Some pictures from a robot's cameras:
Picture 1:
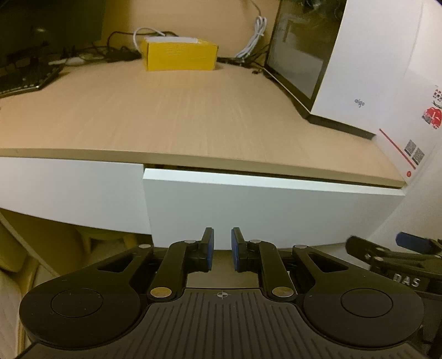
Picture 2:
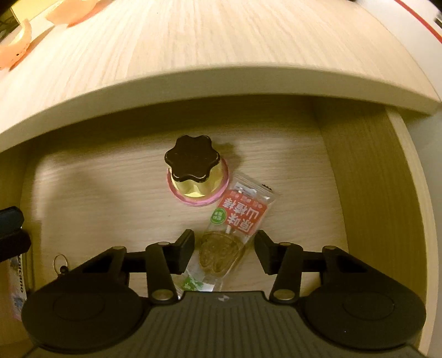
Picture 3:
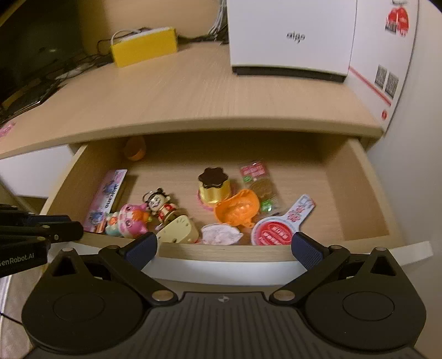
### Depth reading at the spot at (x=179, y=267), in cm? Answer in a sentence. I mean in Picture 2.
Its depth is about 9.5 cm.

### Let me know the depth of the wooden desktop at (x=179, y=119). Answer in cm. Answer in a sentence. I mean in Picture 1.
It's about 26.8 cm away.

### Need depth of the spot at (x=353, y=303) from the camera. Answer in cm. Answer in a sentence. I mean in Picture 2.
The depth is 4.6 cm.

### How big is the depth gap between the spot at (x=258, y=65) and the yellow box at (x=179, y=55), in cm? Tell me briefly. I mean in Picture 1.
Roughly 17.7 cm.

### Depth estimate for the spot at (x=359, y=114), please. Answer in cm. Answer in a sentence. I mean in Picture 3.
It's roughly 23.3 cm from the lens.

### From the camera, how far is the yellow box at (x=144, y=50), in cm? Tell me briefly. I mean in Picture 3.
Approximately 46.1 cm.

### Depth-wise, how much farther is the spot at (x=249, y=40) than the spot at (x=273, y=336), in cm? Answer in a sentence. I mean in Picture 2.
The spot at (x=249, y=40) sits 4.8 cm further back.

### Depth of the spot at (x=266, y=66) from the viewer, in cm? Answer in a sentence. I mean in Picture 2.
That's 8.1 cm.

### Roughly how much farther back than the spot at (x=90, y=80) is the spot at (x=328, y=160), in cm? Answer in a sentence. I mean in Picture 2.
The spot at (x=328, y=160) sits 11.9 cm further back.

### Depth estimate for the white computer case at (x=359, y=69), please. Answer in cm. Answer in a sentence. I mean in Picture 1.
I'd say 26.5 cm.

